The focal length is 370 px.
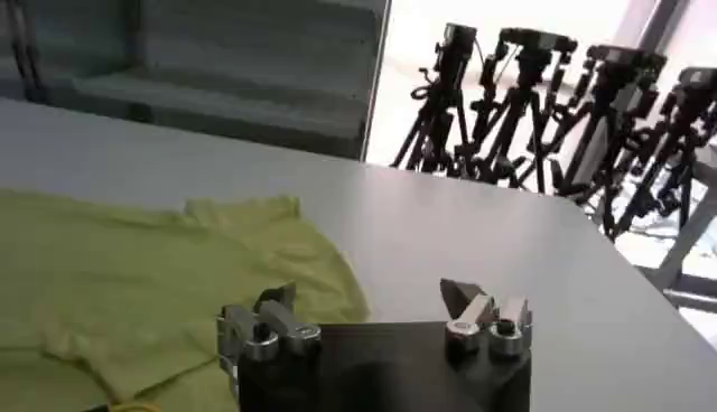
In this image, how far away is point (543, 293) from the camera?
446 mm

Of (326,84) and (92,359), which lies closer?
(92,359)

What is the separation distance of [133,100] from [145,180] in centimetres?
78.9

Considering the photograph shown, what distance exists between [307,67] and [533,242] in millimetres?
1137

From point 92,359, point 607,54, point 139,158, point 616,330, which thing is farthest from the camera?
point 607,54

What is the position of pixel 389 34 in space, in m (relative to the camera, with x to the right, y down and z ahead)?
(0.100, -0.679, 1.402)

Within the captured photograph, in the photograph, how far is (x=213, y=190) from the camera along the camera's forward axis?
53.9 centimetres

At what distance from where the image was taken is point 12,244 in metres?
0.376

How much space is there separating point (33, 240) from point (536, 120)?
4.344 ft

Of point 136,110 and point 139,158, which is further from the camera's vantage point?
point 136,110

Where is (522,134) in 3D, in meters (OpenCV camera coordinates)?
(0.648, -0.318, 1.500)

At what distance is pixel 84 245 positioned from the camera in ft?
1.281

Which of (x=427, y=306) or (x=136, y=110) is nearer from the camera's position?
(x=427, y=306)

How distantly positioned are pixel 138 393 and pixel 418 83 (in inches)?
56.39

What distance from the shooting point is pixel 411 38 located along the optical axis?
1428 millimetres

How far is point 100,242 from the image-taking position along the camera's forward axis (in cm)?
40.0

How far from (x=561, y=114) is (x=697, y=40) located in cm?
66.0

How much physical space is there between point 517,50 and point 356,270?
1055mm

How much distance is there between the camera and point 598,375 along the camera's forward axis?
0.346 meters

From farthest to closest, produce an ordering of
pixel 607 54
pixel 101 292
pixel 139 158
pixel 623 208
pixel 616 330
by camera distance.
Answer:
pixel 623 208
pixel 607 54
pixel 139 158
pixel 616 330
pixel 101 292

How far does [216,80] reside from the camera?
54.50 inches

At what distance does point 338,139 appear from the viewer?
1.464 metres

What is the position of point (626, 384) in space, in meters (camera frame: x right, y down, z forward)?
(0.245, 0.159, 0.341)
